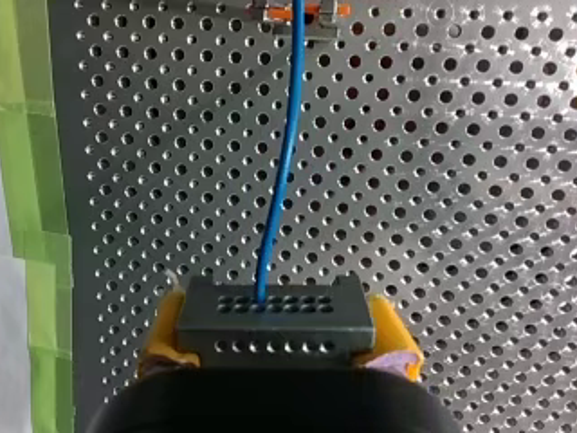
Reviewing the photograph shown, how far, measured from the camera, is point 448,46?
13.82 inches

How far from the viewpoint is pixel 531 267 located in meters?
0.39

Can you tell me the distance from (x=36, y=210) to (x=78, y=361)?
136 millimetres

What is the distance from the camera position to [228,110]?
0.38 metres

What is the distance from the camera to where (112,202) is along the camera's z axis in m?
0.41

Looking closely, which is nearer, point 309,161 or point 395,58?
point 395,58

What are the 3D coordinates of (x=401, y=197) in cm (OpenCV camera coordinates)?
(7.9, -1.3, 38.3)

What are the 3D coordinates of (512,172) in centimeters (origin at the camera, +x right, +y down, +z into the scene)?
(14.9, -2.9, 36.9)

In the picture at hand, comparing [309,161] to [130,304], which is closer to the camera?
[309,161]

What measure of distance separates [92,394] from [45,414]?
0.06 m

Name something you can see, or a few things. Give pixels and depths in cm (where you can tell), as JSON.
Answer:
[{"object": "perforated table", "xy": [467, 224], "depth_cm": 38.2}, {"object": "blue cable", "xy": [280, 181]}, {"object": "connector", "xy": [274, 316]}]

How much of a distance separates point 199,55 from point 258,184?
0.10 meters

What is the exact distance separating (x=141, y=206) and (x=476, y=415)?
305 mm

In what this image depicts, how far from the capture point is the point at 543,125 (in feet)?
1.17

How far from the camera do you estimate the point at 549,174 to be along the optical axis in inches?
14.42

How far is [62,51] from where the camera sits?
383 mm

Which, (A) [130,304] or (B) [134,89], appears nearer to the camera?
(B) [134,89]

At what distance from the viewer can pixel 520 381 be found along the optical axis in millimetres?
413
